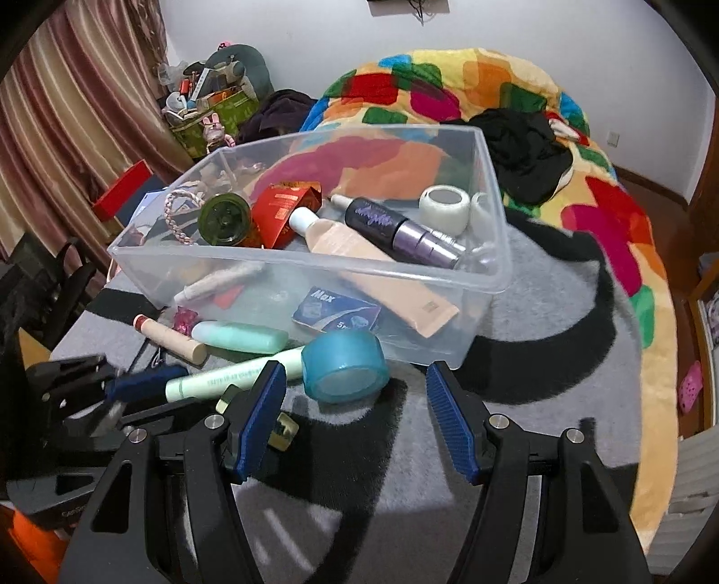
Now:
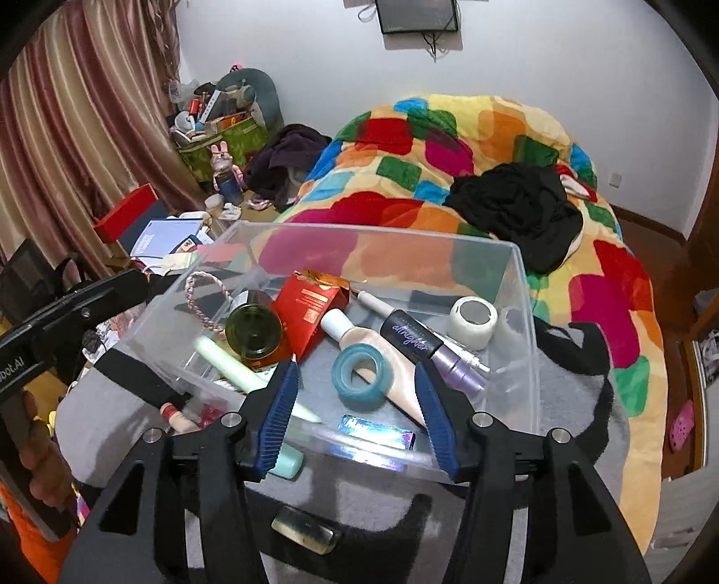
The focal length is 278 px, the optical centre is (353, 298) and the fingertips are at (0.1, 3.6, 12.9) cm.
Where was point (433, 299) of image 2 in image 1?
[406, 198]
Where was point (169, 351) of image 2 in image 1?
[147, 260]
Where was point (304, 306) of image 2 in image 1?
[276, 207]
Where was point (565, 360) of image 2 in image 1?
[557, 250]
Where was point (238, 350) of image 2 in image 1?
[210, 240]
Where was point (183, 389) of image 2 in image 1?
[161, 303]
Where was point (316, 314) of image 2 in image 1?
[286, 211]
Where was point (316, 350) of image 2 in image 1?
[287, 247]
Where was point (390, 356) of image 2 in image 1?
[355, 237]
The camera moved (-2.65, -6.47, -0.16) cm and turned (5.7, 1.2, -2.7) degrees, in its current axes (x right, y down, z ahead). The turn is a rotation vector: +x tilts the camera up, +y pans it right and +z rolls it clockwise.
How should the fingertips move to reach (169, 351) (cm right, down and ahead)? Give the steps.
Same point in image 1: (147, 260)
Lens distortion: too large to triangulate
Depth by eye: about 18.6 cm
Right of the camera: about -14.9 cm
Down from the camera: about 4.4 cm
From the fingertips = (right, down, depth) - fingertips = (-14.9, 4.4, 18.6) - (0.1, 3.6, 12.9) = (-15.0, 0.8, 5.7) cm
If I closed now, would that point be between the fingertips? no
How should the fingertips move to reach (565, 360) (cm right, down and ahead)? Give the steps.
Same point in image 1: (557, 250)
Lens distortion: too large to triangulate
Depth by eye: about 17.0 cm
Right of the camera: about 17.0 cm
Down from the camera: about 5.0 cm
From the fingertips = (right, down, depth) - fingertips = (17.0, 5.0, 17.0) - (0.1, 3.6, 12.9) = (16.9, 1.4, 4.1) cm
If I closed now, would that point be between the fingertips? no
